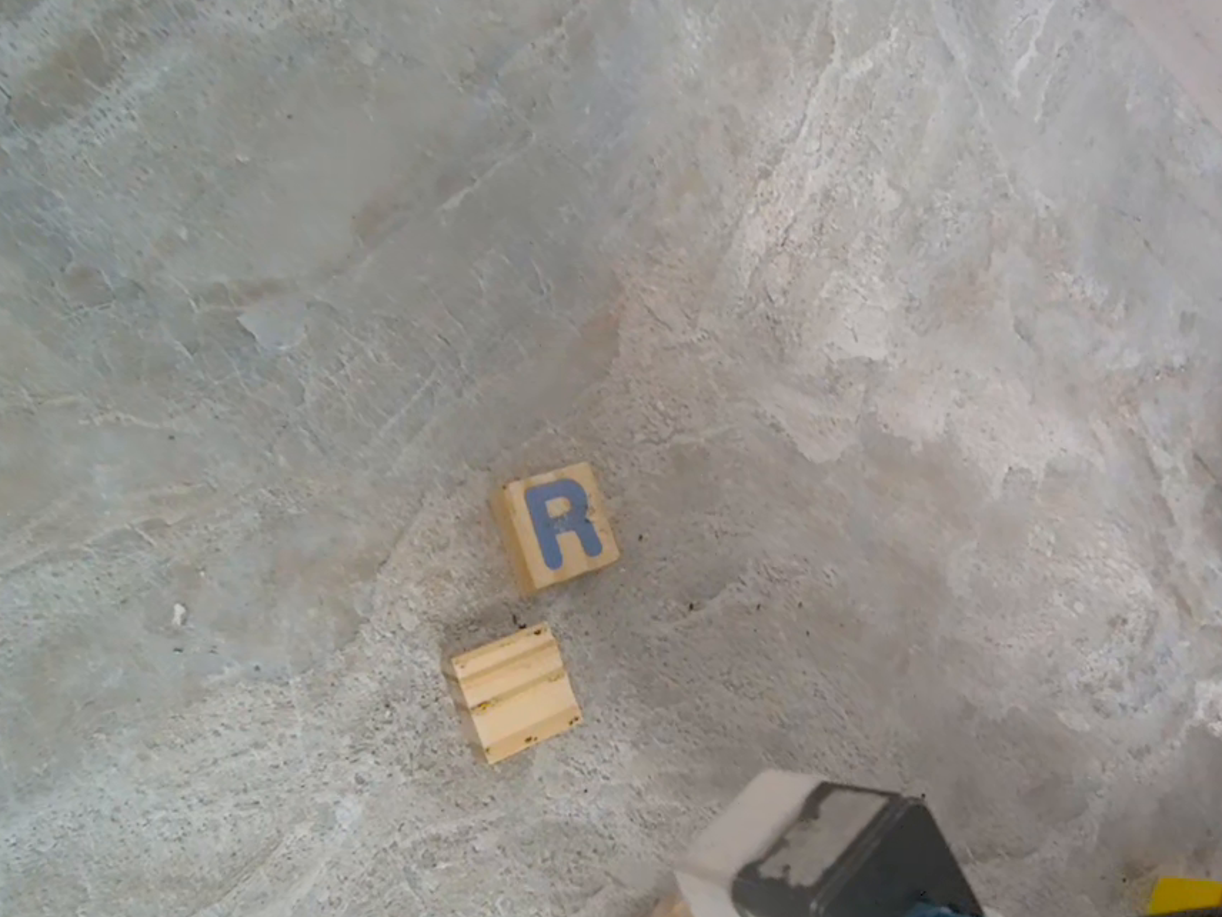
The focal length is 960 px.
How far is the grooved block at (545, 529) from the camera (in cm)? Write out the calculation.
Real size: about 3.1 cm
Edge pixels: (506, 544), (605, 507)
Size in the image = sqrt((605 - 506)^2 + (544 - 507)^2) = 106 px
Distance = focal length * real size / size in the image = 960 * 3.1 / 106 = 28.1 cm
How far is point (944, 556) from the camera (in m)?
0.369
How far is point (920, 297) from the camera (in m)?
0.383
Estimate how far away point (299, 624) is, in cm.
26.0
